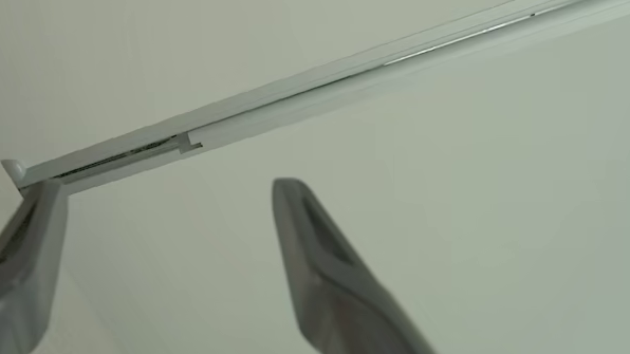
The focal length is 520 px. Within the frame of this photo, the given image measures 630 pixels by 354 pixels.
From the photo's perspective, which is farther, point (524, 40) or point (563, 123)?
point (563, 123)

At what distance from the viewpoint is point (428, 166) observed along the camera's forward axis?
0.883 metres

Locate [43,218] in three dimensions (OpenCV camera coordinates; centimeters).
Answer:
(-4.7, 0.8, 8.4)

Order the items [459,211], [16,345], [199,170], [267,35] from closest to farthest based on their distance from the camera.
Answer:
[16,345]
[267,35]
[199,170]
[459,211]

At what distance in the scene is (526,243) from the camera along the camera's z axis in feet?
3.367

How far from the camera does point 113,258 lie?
0.806m

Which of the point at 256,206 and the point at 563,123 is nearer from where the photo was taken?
the point at 256,206

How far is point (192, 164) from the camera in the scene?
2.499 ft

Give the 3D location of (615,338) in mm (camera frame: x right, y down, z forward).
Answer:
(603, 332, 1240)

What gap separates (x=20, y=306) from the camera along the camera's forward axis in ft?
0.232

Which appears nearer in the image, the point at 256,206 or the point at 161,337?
the point at 256,206

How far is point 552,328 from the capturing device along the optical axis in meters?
1.169

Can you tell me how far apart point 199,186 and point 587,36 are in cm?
60.0

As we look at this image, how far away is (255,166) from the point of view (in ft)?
2.605

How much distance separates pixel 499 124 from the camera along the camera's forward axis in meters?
0.879

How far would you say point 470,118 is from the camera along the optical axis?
0.859 metres

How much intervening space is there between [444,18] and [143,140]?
45.0 centimetres

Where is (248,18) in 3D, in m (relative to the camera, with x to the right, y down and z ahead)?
(-0.085, -0.209, 0.678)

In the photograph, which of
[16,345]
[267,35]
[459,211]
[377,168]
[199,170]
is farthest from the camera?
[459,211]

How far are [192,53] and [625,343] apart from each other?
110.5cm

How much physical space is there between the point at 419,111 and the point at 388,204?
0.163m

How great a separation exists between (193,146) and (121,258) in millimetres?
234

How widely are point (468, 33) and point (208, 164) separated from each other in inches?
16.07
